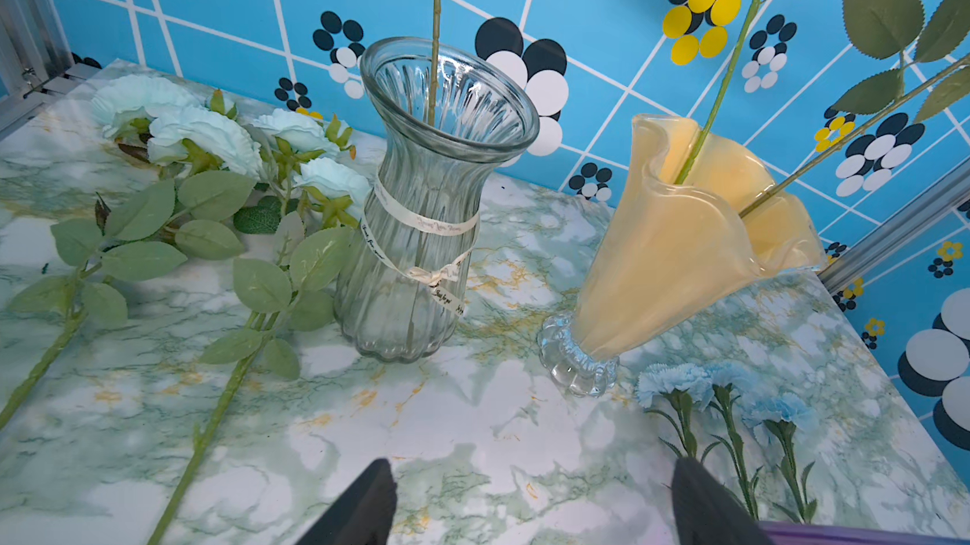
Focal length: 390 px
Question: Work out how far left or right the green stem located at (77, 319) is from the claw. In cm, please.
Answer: Left by 28.8 cm

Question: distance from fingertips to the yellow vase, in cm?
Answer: 19.0 cm

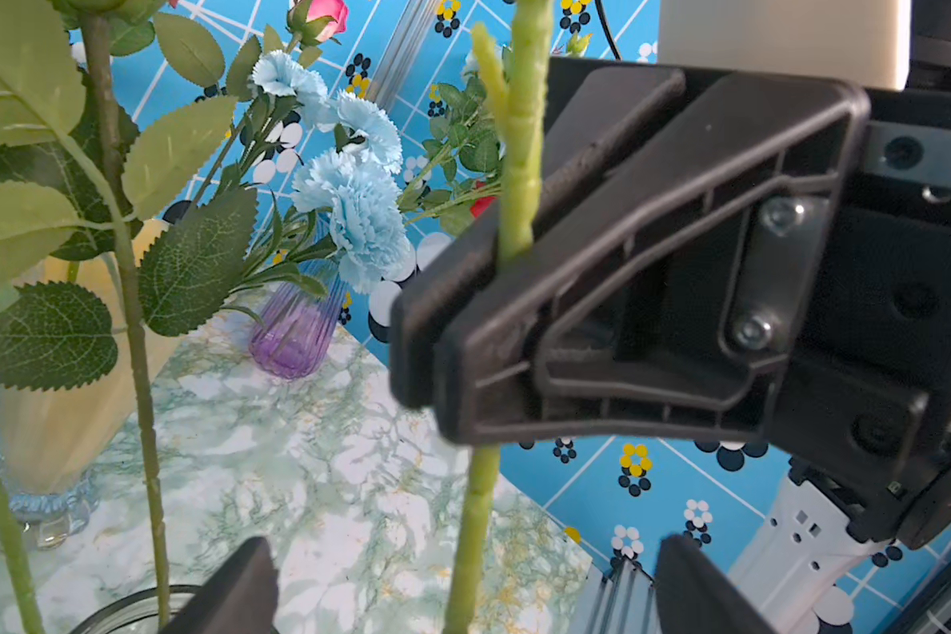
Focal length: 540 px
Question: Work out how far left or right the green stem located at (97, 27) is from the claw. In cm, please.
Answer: Left by 10.0 cm

